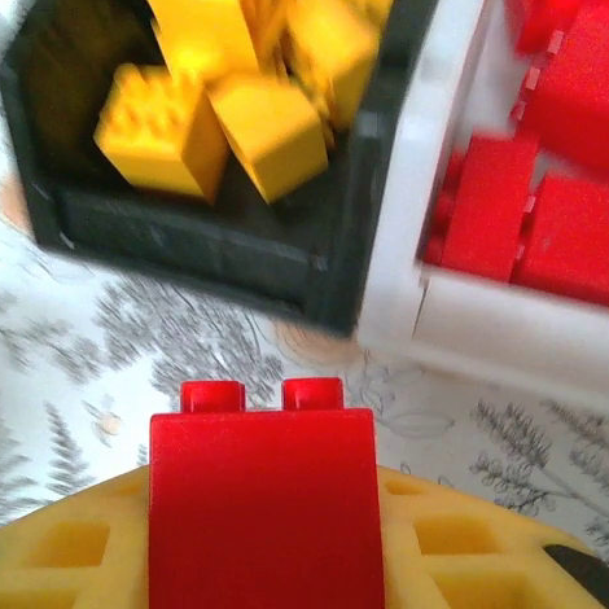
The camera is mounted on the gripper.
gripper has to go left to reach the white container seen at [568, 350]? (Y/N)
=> N
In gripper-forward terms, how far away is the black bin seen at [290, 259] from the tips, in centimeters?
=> 6.7 centimeters
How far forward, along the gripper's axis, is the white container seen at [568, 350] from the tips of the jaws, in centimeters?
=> 3.9 centimeters
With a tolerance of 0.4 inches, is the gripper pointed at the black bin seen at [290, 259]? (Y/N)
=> N
